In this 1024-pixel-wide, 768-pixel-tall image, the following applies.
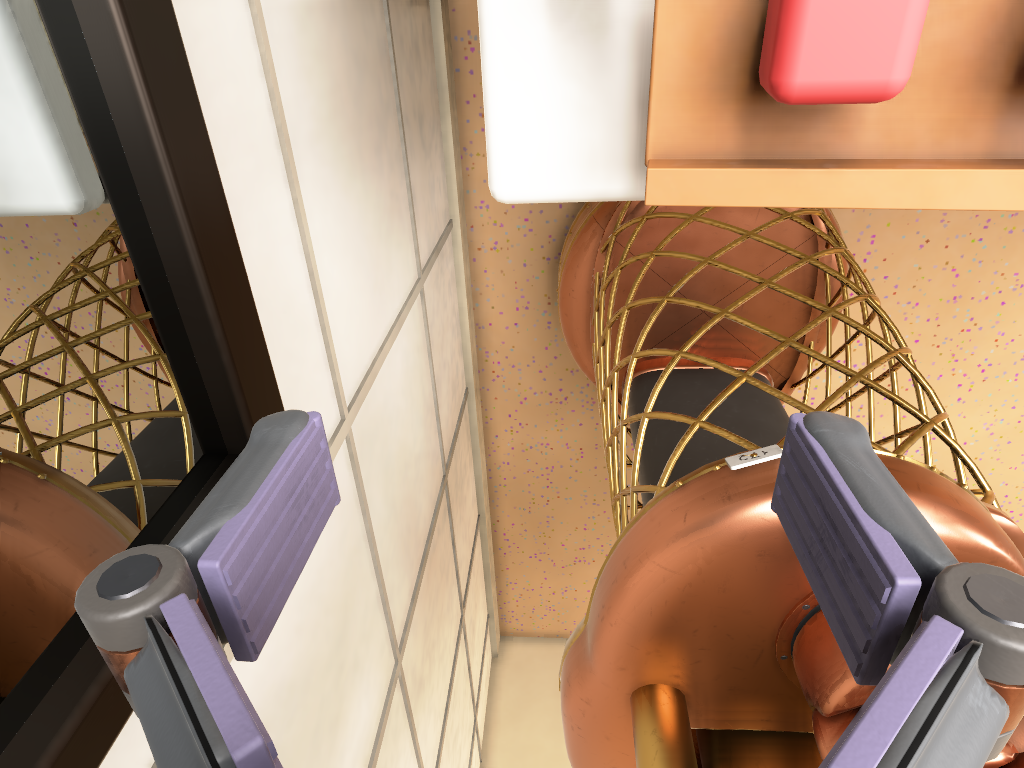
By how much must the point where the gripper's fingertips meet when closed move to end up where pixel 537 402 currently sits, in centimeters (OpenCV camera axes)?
(5.6, 3.1, 143.6)

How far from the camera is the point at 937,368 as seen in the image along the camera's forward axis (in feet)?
4.744

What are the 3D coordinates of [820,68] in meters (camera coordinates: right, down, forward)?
(0.118, -0.121, 0.238)

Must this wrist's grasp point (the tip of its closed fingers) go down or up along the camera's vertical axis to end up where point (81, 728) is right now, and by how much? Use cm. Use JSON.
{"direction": "down", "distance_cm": 11.0}

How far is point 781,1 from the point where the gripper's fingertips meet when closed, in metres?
0.212

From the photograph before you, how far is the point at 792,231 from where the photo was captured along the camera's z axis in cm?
111.0

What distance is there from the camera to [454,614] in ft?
4.303

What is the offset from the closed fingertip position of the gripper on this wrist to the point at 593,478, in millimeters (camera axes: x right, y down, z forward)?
(213, 240, 1549)

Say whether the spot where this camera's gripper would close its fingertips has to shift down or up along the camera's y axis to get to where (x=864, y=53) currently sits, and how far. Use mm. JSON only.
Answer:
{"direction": "up", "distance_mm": 139}

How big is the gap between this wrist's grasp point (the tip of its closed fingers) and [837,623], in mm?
61

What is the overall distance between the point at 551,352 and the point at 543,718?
1.092m

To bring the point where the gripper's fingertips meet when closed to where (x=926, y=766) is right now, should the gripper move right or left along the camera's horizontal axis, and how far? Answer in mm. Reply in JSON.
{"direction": "right", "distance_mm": 39}

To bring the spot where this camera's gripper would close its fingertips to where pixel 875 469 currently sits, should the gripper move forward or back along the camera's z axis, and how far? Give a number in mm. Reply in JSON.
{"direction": "back", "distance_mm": 27}

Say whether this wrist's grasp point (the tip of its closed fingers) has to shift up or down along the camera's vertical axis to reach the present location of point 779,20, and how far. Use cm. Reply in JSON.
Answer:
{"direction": "up", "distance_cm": 15.5}

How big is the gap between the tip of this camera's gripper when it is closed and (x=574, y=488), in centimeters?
160.3

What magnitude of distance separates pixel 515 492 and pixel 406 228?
3.235 ft

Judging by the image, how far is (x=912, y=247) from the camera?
51.47 inches

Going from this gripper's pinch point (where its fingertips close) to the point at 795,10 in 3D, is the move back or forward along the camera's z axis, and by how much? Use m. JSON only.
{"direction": "forward", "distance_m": 0.096}

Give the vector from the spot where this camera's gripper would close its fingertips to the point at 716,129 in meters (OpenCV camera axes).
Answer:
(0.092, -0.140, 0.168)

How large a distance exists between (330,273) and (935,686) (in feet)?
1.991
